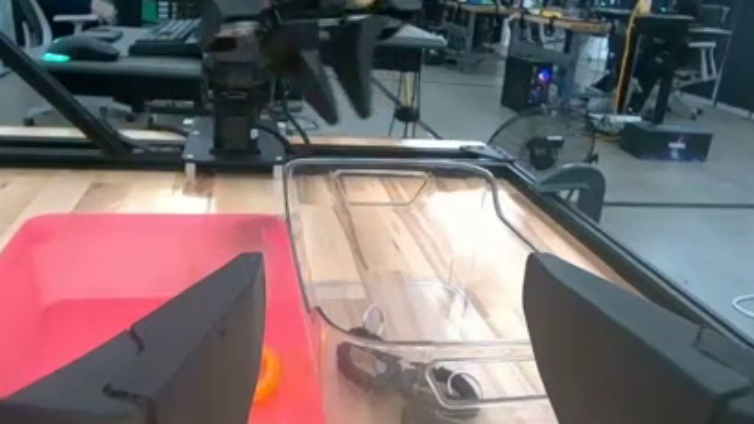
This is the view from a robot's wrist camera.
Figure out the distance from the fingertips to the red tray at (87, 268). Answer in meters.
0.393 metres in a straight line.
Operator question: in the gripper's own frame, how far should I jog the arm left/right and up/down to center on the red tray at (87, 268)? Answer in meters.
Go 0.201 metres left and 0.164 metres down.
